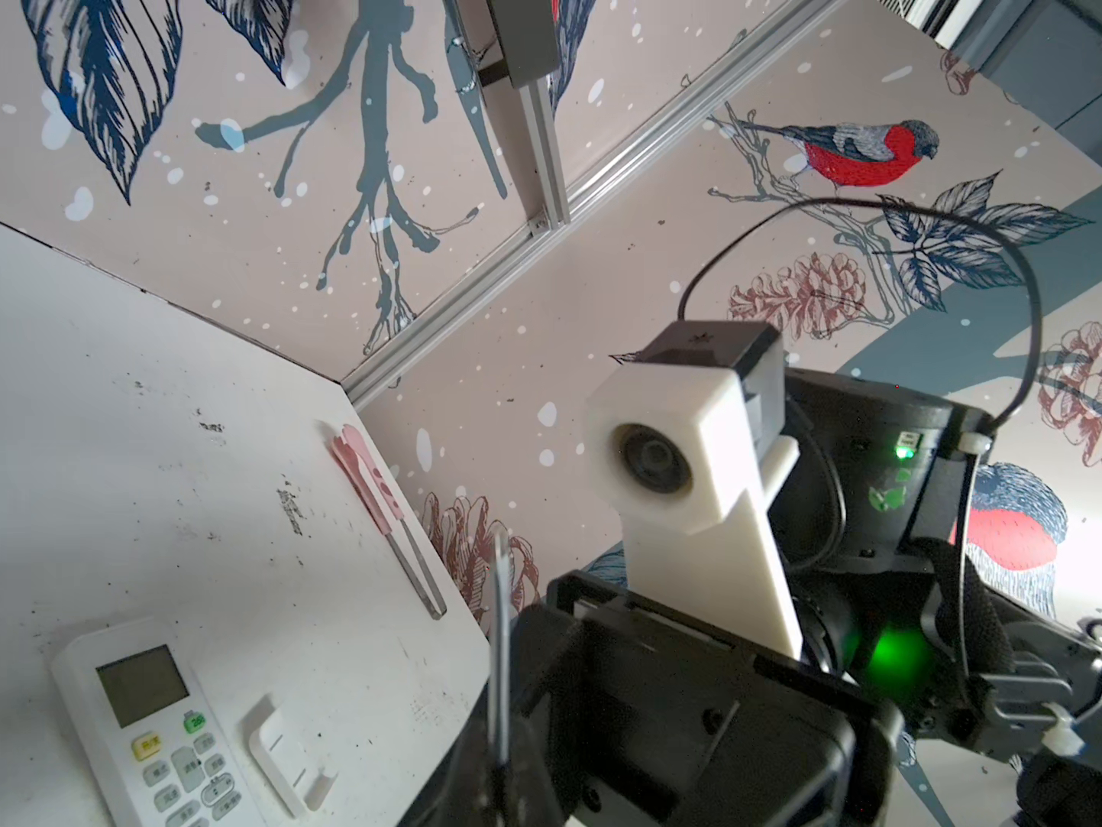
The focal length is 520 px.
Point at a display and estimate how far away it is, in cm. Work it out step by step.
Position in the image: (141, 679)
Endpoints: (129, 656), (155, 712)
Size in the image = sqrt((155 - 129)^2 + (712 - 656)^2) = 62 px
True size ≈ 2.6 cm
Depth = focal length * true size / size in the image = 520 * 2.6 / 62 = 21.8 cm
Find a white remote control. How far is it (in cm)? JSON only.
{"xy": [156, 743], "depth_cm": 22.4}
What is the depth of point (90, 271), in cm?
41.4
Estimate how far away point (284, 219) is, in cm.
55.0
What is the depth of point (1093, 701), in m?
0.21
